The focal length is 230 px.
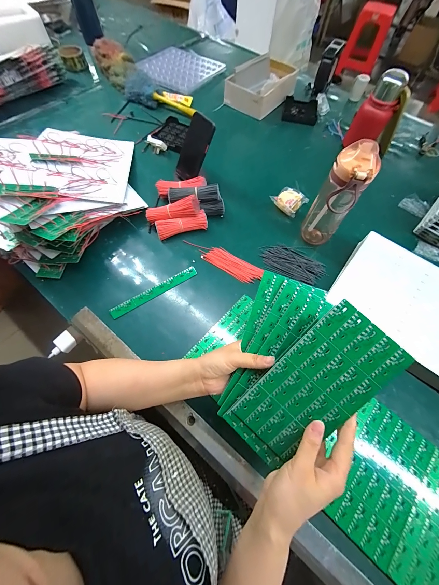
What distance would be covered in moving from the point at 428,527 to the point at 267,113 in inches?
40.89

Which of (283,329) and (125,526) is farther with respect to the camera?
(283,329)

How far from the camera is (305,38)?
1.757 metres

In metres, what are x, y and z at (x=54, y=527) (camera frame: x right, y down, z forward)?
(-0.112, 0.160, 0.154)

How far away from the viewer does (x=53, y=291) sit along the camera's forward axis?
46.6 cm

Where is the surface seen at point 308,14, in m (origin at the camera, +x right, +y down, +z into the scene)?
(0.644, -2.015, 1.635)

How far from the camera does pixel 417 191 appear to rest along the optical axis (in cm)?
61.7

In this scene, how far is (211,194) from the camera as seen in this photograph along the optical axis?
0.529 meters

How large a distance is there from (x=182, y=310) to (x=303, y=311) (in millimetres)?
240

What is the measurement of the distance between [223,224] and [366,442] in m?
0.510

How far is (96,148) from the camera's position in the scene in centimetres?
60.8

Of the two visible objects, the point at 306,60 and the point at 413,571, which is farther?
the point at 306,60

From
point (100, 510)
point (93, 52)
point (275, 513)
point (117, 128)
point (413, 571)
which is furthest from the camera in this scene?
point (93, 52)

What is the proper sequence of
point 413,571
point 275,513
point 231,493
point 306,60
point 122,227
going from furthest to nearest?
point 306,60
point 122,227
point 231,493
point 413,571
point 275,513

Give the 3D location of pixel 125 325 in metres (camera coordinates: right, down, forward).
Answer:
(-0.184, 0.064, 0.441)

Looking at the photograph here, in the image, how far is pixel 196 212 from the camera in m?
0.518

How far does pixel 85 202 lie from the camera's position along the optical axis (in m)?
0.484

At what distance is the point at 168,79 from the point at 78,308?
0.899 metres

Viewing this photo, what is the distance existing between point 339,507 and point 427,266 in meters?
0.482

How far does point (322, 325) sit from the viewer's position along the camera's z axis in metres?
0.264

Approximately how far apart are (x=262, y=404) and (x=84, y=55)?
1.270 meters

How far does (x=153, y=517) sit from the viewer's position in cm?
22.1

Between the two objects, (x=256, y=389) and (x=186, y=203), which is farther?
(x=186, y=203)
